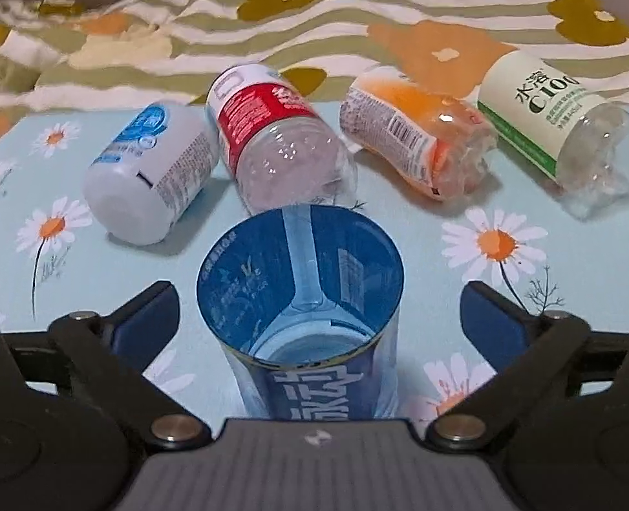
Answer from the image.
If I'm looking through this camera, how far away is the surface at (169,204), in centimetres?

25.6 centimetres

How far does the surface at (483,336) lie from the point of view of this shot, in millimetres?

125 millimetres

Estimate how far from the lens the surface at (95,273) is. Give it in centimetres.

26.6 centimetres

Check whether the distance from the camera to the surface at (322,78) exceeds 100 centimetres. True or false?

False

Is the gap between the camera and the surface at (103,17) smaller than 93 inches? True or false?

True

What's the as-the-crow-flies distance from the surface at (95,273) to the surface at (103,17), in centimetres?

102.1 centimetres

